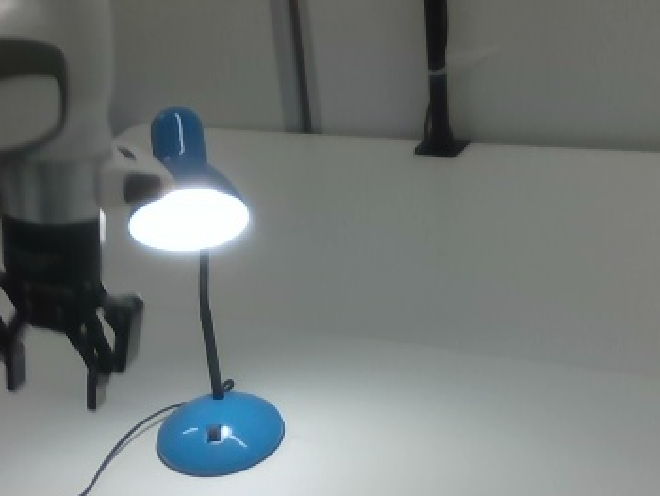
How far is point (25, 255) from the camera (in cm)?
83.8
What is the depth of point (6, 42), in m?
0.709
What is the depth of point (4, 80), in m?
0.698
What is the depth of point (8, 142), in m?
0.721
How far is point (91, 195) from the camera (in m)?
0.820
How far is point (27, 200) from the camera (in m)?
0.806
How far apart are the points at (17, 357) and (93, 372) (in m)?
0.073
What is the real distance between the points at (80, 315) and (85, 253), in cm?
5.7
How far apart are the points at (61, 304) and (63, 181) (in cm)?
11.1
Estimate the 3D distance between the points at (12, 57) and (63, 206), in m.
0.130
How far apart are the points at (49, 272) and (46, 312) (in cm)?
5.6
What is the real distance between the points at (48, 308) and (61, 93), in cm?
19.7
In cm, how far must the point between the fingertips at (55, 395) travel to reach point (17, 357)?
4.4
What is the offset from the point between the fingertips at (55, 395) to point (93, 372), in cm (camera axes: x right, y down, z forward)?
3.8, -1.8, -4.0
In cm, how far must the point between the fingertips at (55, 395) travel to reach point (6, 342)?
6.2
